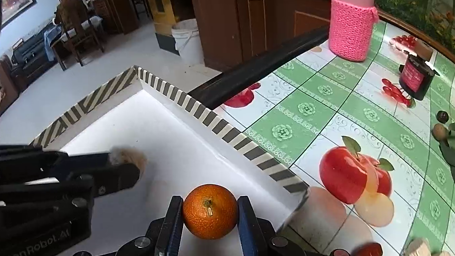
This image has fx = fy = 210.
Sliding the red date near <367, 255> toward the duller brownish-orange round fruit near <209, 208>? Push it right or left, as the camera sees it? Left.
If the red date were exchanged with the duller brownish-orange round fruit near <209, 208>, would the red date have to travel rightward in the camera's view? No.
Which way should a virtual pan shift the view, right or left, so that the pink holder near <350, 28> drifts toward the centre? Right.
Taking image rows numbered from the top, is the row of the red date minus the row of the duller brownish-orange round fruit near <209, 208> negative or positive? Positive.
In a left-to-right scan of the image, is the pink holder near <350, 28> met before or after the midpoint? After.
